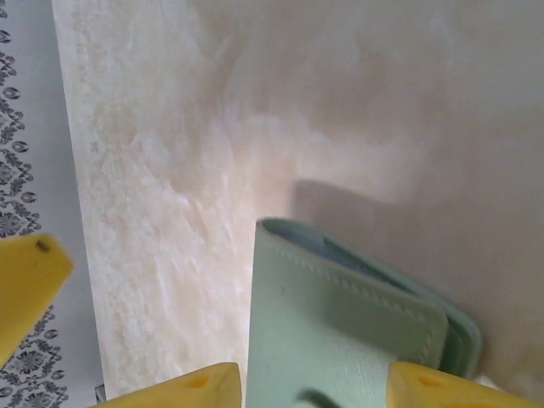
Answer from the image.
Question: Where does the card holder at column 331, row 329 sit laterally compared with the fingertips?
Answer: 0.5 centimetres right

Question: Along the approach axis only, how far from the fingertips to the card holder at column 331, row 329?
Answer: 1.3 centimetres

